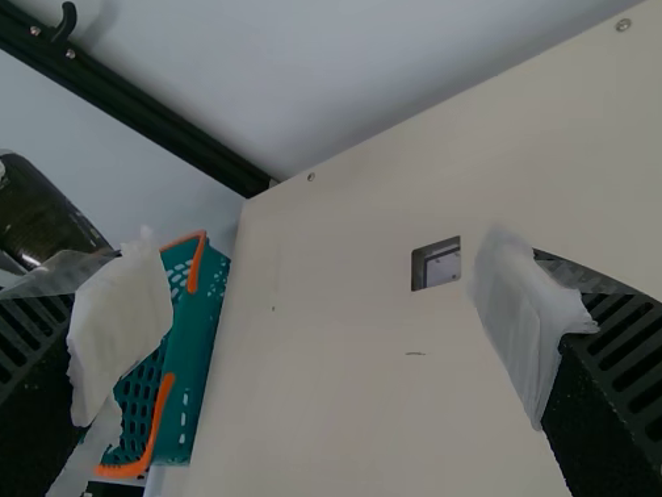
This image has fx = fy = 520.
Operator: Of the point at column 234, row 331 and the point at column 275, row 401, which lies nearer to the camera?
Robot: point at column 275, row 401
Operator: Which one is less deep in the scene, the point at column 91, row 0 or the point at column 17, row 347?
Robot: point at column 17, row 347
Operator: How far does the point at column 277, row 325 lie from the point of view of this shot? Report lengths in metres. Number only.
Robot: 0.696
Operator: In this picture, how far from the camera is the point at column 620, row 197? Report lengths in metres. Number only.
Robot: 0.430
